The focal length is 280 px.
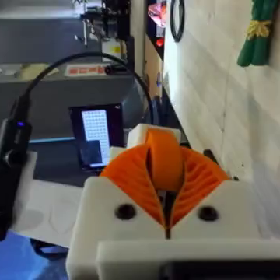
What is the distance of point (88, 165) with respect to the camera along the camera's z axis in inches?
87.34

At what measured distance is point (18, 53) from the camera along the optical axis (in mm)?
4482

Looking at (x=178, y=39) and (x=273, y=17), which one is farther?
(x=178, y=39)

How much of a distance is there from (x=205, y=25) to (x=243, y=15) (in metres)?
0.141

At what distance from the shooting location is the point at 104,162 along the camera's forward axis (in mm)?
2208

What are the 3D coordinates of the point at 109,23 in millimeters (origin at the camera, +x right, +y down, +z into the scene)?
(-383, -1469, 3607)

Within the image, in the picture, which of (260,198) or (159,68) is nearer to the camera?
(260,198)

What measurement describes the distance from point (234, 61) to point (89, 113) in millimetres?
1684

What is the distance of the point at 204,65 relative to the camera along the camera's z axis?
0.499 meters

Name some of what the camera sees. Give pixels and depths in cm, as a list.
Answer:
- lit screen [95, 136]: 208.2 cm

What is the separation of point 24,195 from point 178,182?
0.200 metres

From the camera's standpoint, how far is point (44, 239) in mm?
288

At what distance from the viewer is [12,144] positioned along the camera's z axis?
1.026 feet

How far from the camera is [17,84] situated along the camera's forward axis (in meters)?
3.488

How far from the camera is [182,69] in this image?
2.136 feet

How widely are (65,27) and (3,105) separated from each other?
2735mm

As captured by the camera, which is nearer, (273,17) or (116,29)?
(273,17)

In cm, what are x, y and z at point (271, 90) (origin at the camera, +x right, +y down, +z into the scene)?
(14.3, -5.3, 29.8)
